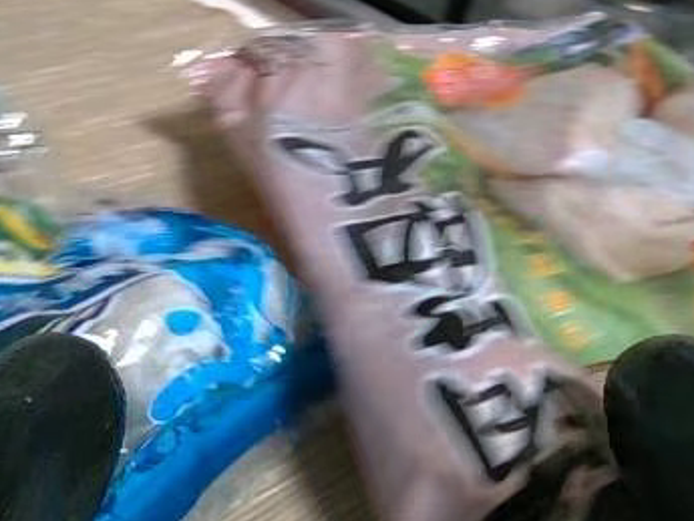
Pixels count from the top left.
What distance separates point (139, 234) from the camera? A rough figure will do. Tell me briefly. From the lens, point (139, 234) is about 140 millimeters away.
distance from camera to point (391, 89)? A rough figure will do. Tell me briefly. Point (391, 89) sits 182 millimeters from the camera.
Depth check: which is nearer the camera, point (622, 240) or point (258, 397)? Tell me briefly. Between point (622, 240) and point (258, 397), the one that comes first in depth is point (258, 397).
